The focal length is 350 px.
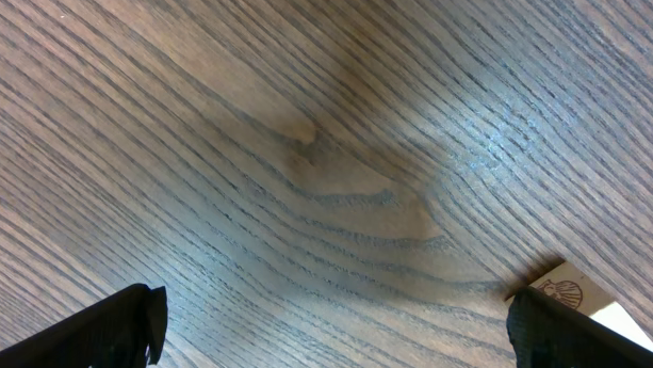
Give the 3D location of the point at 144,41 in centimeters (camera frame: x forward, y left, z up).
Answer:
(13.6, 7.3, 5.7)

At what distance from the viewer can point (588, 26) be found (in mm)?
123

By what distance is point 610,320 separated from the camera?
0.377 feet

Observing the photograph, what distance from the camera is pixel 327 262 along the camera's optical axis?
0.499 ft

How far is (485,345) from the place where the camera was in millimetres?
155

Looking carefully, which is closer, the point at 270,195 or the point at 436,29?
the point at 436,29

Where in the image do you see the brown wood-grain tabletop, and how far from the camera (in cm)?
(303, 150), 14.1 cm

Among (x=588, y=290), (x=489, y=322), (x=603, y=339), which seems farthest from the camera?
(x=489, y=322)

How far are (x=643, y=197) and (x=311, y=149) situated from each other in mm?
131

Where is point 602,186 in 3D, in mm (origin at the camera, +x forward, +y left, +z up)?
(135, -108, -1)

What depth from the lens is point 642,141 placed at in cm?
13.0

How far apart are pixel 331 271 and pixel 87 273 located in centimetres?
11.7

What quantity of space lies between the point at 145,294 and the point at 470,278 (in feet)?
0.409

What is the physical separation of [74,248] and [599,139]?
9.05 inches

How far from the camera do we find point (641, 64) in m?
0.124

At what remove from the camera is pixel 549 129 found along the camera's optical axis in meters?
0.131

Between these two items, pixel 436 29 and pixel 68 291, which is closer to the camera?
pixel 436 29

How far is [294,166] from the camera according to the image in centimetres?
14.3
